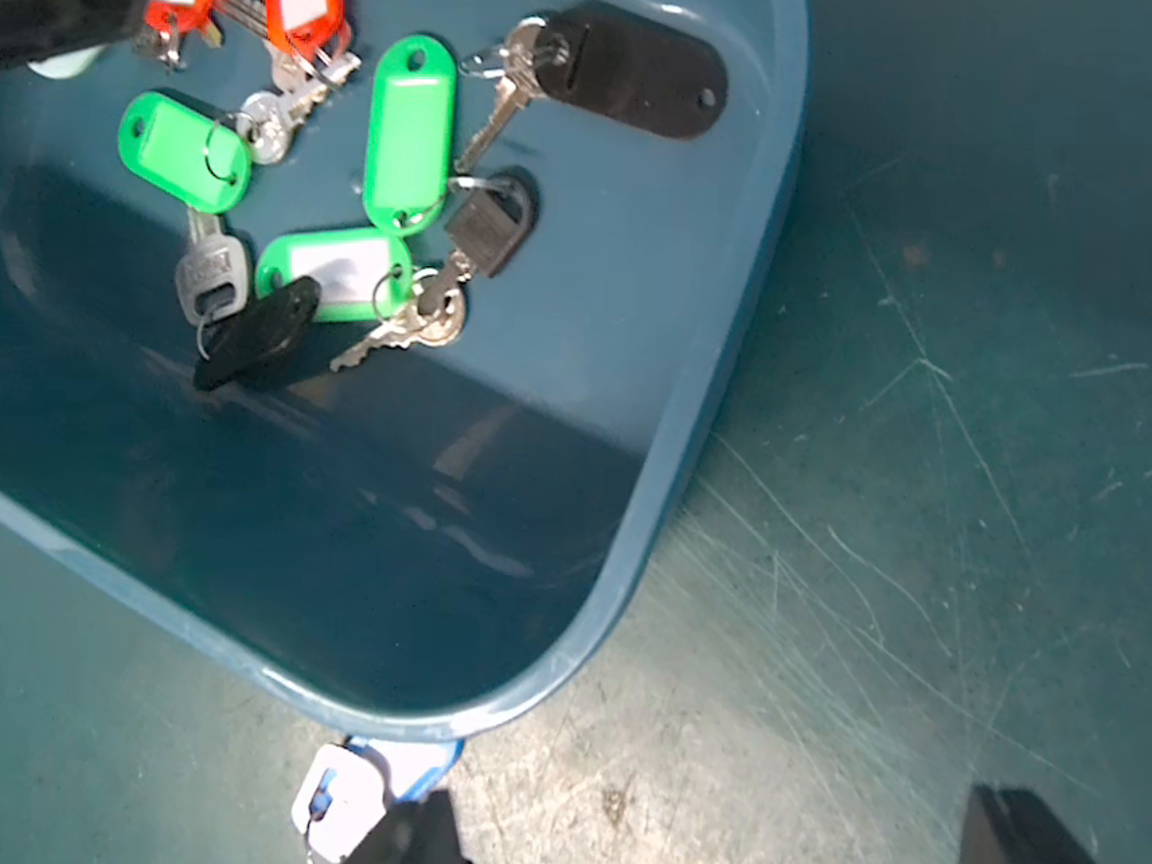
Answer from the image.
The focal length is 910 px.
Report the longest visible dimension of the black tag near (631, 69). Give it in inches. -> 1.9 inches.
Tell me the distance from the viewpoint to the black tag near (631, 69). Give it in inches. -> 8.6 inches.
